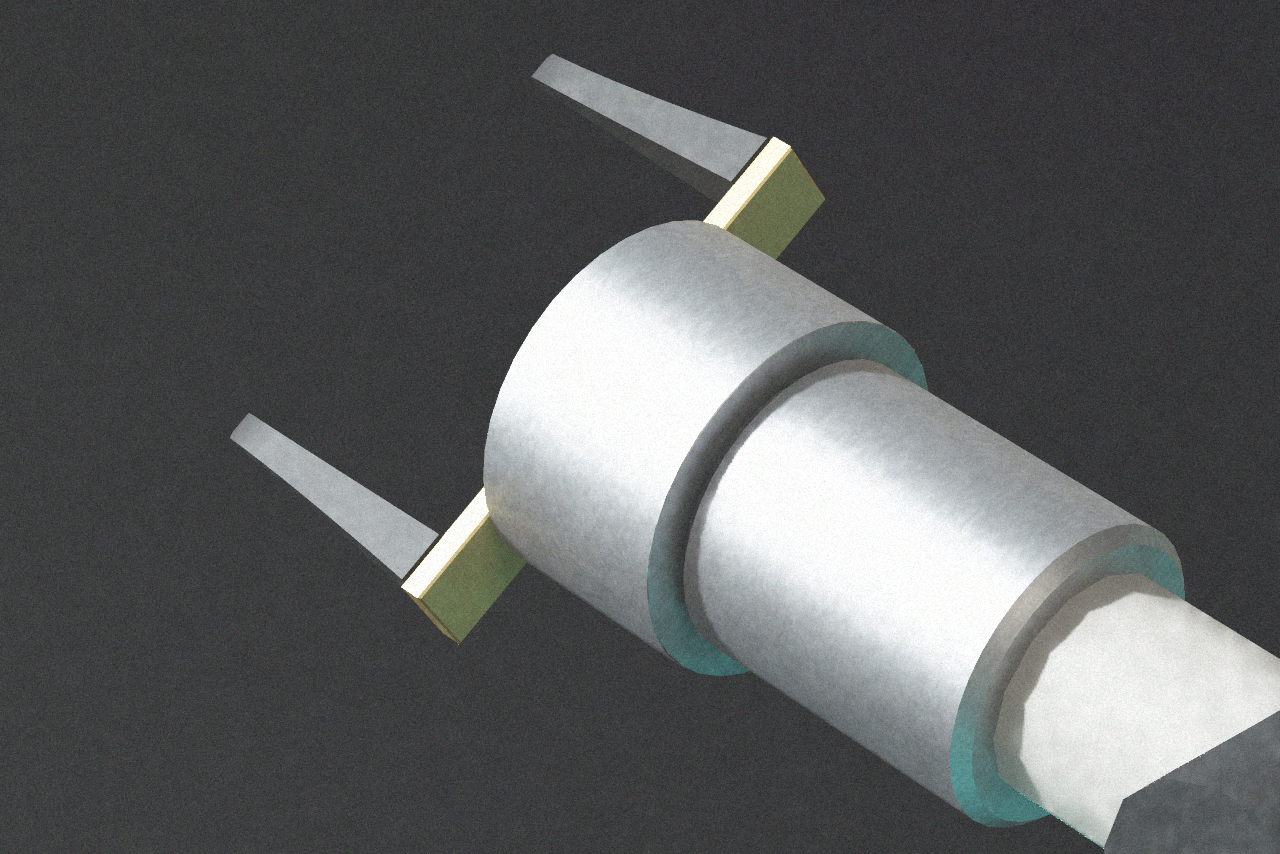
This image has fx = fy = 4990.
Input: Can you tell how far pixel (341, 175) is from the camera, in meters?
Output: 2.67 meters.
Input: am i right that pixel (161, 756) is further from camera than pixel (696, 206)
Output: No.
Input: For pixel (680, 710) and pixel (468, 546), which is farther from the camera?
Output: Pixel (680, 710).
